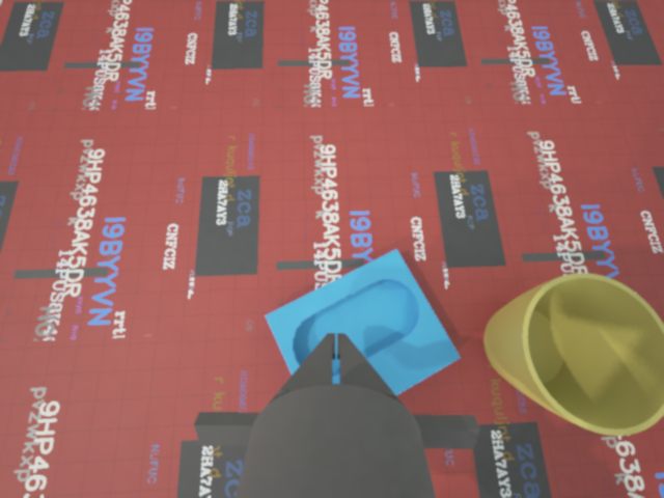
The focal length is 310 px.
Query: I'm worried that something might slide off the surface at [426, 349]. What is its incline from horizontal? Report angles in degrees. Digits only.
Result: 0
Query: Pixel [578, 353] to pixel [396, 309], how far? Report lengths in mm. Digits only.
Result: 102
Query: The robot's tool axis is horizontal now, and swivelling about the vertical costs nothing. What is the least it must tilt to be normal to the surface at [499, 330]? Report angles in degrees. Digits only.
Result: 11
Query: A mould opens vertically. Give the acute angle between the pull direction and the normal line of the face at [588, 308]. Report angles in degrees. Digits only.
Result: 79
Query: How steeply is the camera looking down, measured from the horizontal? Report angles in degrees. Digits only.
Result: 74
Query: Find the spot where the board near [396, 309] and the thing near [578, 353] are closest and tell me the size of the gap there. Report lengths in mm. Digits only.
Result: 17
